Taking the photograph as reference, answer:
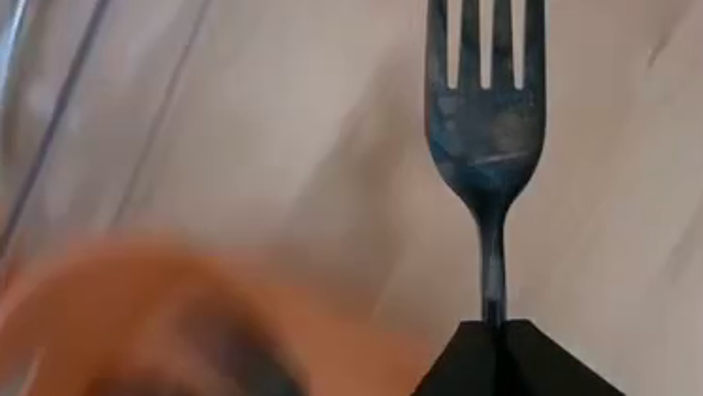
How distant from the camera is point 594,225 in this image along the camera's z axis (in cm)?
23.8

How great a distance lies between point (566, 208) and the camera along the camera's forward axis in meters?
0.24

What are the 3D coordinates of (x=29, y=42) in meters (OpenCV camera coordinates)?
(-0.116, -0.056, 0.243)

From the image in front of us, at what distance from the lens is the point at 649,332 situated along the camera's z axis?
0.24 m

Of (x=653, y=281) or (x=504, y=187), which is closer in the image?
(x=504, y=187)

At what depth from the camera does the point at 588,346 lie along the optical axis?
238mm

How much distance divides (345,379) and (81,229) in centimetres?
11.4

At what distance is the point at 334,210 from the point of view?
0.788 ft

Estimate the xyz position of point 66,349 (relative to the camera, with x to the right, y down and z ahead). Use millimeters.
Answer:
(-102, 55, 232)

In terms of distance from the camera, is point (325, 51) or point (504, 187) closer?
point (504, 187)

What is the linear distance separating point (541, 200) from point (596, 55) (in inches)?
2.45

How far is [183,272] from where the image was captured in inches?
9.40

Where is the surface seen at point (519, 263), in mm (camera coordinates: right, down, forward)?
(68, 26, 239)

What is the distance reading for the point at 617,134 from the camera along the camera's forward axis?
0.24m

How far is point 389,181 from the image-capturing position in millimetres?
240

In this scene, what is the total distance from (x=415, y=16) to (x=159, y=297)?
14.5 cm

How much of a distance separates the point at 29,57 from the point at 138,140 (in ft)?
0.16

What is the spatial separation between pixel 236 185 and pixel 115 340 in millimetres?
73

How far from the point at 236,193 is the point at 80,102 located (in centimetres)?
6.5

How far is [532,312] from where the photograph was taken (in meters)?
0.24
